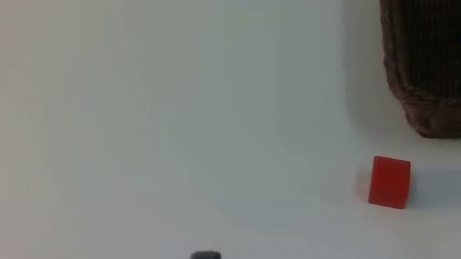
width of the small red block at (391, 173) in scene: 2.9 cm
camera proximity the basket at (456, 89) vs the small red block at (391, 173): the small red block
3D distance between the basket at (456, 89) and the small red block at (391, 173): 13.3 cm
